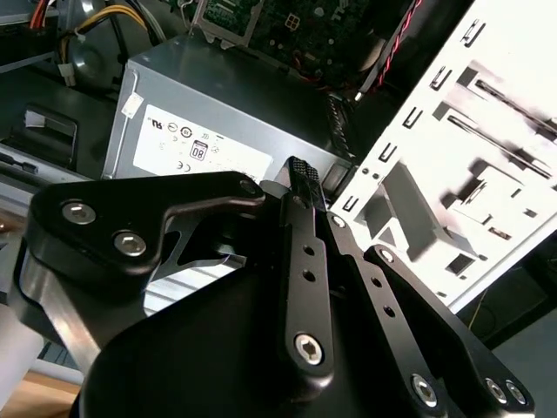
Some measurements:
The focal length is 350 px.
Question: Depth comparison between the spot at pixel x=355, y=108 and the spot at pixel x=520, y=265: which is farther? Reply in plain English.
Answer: That's the spot at pixel x=520, y=265.

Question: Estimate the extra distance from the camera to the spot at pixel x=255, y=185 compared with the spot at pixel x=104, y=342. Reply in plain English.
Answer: 57 millimetres.

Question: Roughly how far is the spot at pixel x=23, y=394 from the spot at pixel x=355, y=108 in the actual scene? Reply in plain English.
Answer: About 1038 millimetres, straight-line.

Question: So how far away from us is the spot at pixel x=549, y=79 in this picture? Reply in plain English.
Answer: Approximately 330 millimetres.

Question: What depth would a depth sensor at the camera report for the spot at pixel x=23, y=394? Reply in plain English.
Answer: Roughly 842 millimetres.

